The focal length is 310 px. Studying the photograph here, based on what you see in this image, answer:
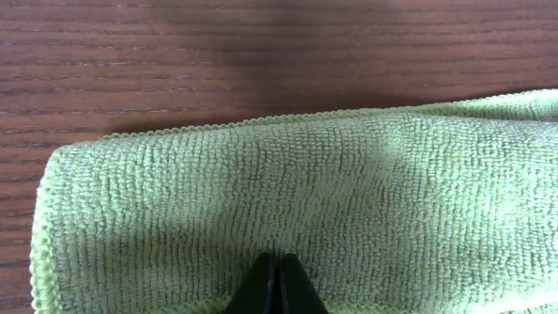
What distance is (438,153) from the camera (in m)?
0.10

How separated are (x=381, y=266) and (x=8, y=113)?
132mm

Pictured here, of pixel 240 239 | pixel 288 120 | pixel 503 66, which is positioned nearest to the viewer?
pixel 240 239

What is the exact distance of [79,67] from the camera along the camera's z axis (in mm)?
108

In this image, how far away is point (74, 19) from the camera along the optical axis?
11.2cm

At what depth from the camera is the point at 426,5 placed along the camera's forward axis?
136 millimetres

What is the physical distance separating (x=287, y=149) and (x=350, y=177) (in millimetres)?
21

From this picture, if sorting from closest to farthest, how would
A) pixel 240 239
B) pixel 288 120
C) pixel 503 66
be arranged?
pixel 240 239 < pixel 288 120 < pixel 503 66

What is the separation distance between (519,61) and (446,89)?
41mm

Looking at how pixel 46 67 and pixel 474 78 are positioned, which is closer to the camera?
pixel 46 67

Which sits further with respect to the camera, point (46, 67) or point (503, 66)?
point (503, 66)

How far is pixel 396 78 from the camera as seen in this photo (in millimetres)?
125

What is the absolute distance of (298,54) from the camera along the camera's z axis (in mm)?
121

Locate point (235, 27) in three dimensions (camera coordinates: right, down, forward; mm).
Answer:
(-17, -51, 120)

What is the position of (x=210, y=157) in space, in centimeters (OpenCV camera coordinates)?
(-2.0, 0.0, 9.1)

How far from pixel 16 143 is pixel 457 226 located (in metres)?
0.14

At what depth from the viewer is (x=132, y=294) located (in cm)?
8.6

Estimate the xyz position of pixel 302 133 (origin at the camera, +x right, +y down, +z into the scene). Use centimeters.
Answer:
(0.7, -0.7, 9.6)

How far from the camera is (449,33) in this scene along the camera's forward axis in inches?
5.27

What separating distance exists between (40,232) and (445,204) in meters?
0.12

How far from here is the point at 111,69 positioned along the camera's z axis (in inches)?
4.30
